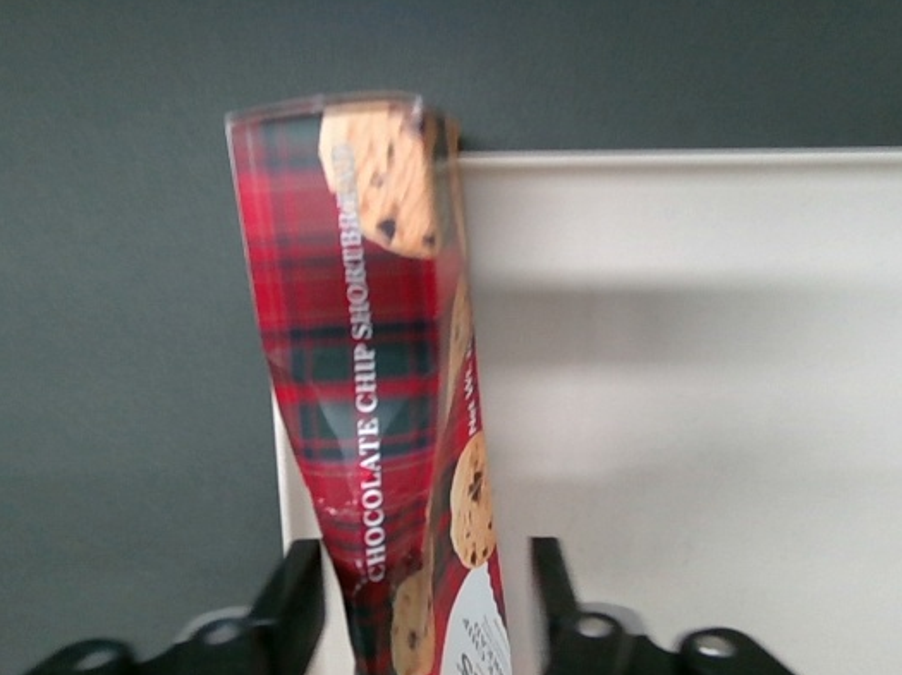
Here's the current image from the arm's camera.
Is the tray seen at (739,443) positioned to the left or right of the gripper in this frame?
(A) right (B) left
(A) right
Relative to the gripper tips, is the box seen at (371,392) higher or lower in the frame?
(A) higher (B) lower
(A) higher
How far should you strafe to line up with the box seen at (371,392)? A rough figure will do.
6 mm to the left
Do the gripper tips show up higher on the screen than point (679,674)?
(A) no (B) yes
(B) yes
